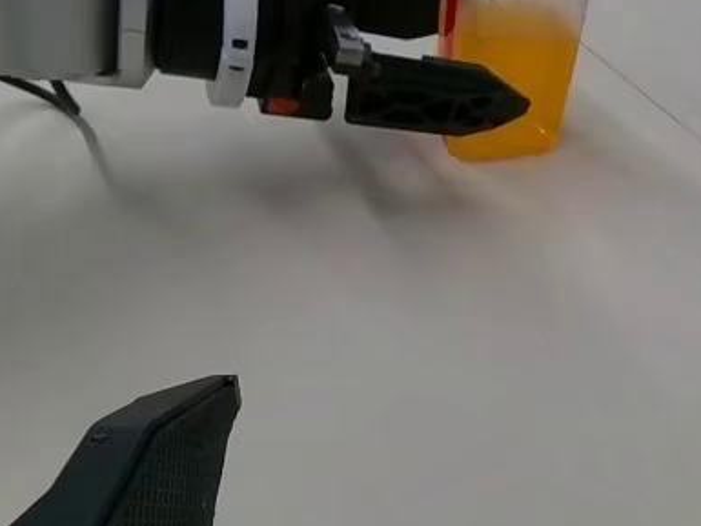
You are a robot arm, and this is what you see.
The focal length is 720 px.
distance the surface at (31, 86) to the surface at (467, 179) - 22 centimetres
spatial distance the surface at (552, 22) to the surface at (463, 312) - 13 centimetres
the surface at (552, 22) camera range - 30 centimetres
camera-to-surface at (31, 86) distance - 37 centimetres
camera range to the surface at (467, 179) - 32 centimetres
depth at the surface at (141, 470) - 7 centimetres
the surface at (554, 142) depth estimate - 34 centimetres
the surface at (463, 312) camera range - 26 centimetres
